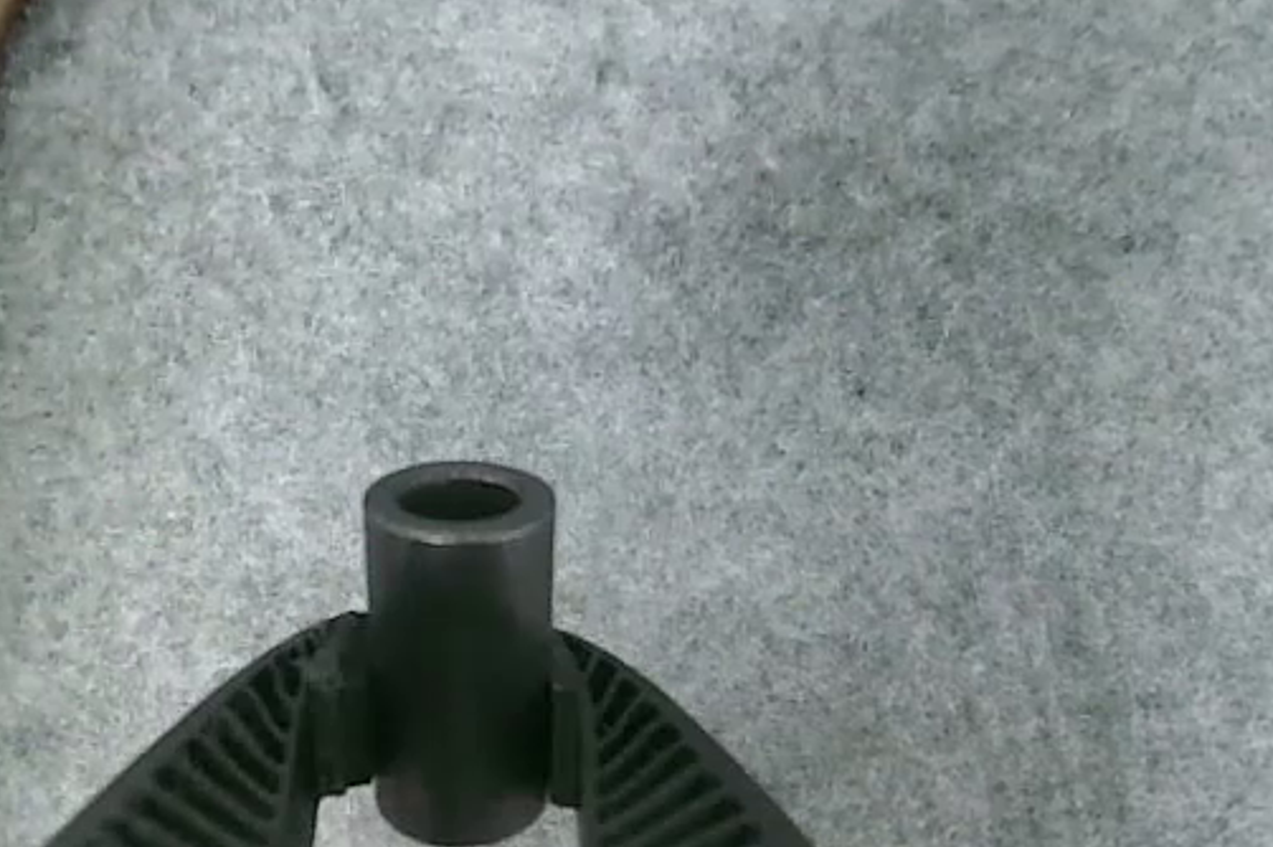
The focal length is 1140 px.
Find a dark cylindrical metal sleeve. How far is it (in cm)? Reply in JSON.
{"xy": [465, 607], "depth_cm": 11.5}
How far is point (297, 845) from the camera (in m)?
0.10
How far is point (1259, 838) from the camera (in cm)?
22.3
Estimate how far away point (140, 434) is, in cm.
24.4
